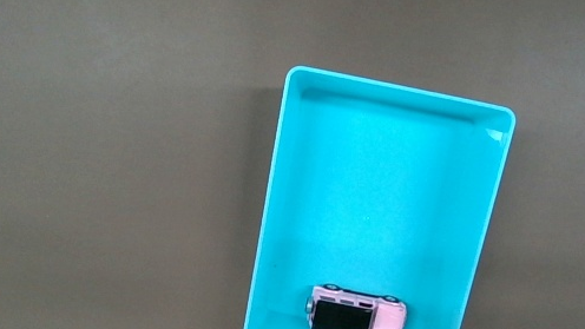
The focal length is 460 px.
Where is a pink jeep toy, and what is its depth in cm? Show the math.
Pixel: (340, 311)
Endpoints: (307, 304), (403, 322)
Apparent size = √((403 - 307)² + (322 - 304)²) = 98 px
Physical size ≈ 12.5 cm
Depth = focal length · physical size / apparent size = 460 · 12.5 / 98 = 58.7 cm
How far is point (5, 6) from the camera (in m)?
0.551
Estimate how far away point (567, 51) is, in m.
0.549
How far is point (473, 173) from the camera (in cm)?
53.0
